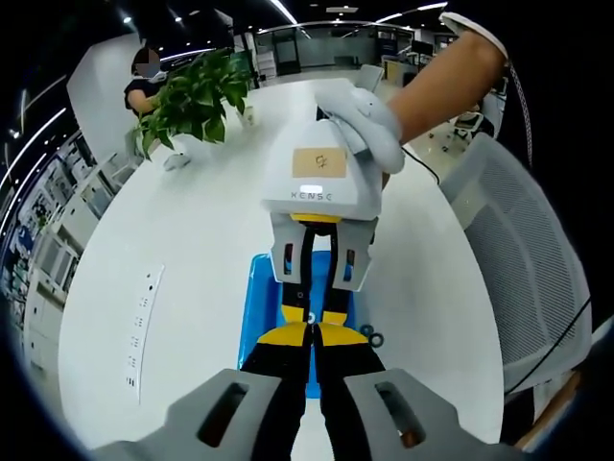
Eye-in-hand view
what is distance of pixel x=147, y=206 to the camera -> 0.468 metres
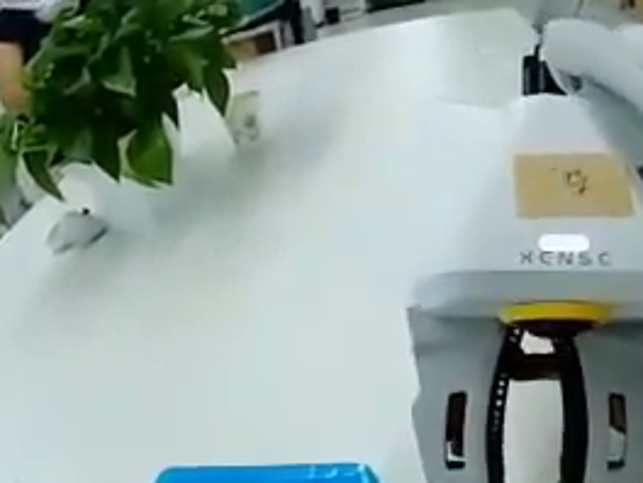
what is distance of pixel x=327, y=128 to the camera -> 0.784 metres
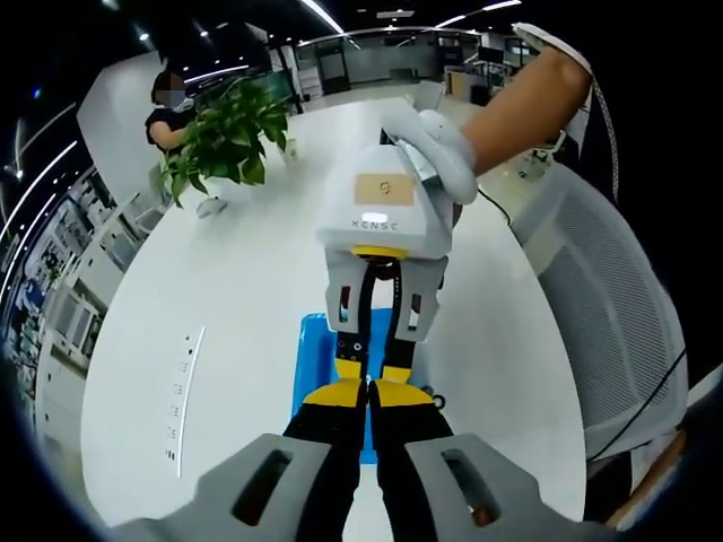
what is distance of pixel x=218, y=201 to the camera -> 0.599 metres
